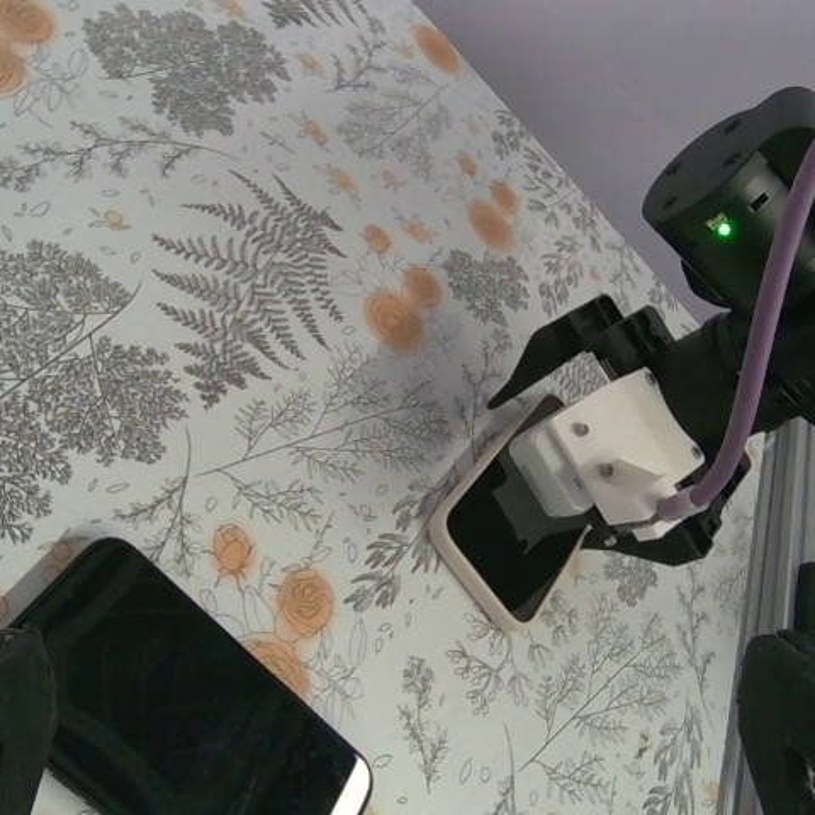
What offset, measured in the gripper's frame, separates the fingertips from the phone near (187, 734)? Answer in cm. Left by 7.2 cm, then down by 14.3 cm, then forward by 11.2 cm
